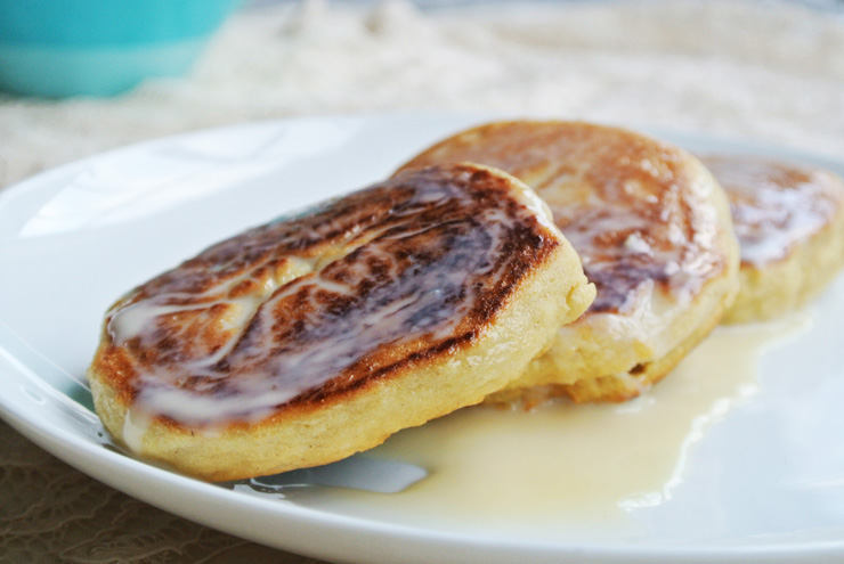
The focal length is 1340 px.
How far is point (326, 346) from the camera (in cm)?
21.7
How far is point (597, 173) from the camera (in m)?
0.279
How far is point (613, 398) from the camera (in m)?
0.253
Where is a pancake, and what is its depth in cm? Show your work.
Position in the image: (335, 325)
Opposite edges: (99, 410), (565, 243)
Size in pixels = sqrt((565 - 99)^2 + (410 - 243)^2) = 495 px
Real size ≈ 8.2 cm
Depth = focal length * real size / size in pixels = 1340 * 8.2 / 495 = 22.2 cm
